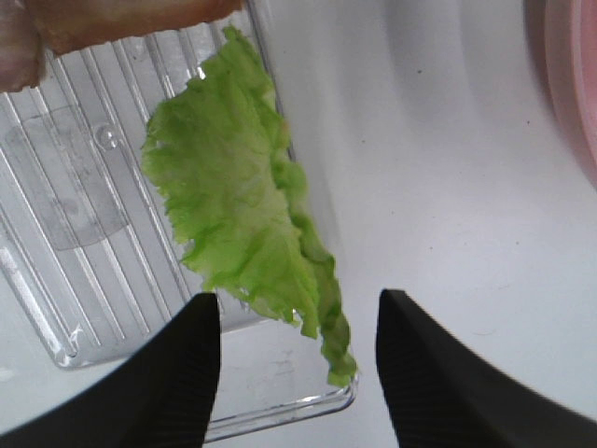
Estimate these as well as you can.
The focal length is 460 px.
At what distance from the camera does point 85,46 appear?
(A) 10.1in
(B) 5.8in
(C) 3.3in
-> (B) 5.8in
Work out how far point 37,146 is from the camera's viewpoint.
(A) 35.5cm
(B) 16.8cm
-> (B) 16.8cm
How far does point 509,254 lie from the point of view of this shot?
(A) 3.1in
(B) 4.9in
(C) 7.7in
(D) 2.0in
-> (C) 7.7in
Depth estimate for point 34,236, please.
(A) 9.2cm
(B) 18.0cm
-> (B) 18.0cm
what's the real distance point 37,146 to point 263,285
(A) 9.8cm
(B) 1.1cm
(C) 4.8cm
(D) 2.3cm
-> (A) 9.8cm
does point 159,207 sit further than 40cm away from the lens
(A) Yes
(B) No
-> (B) No
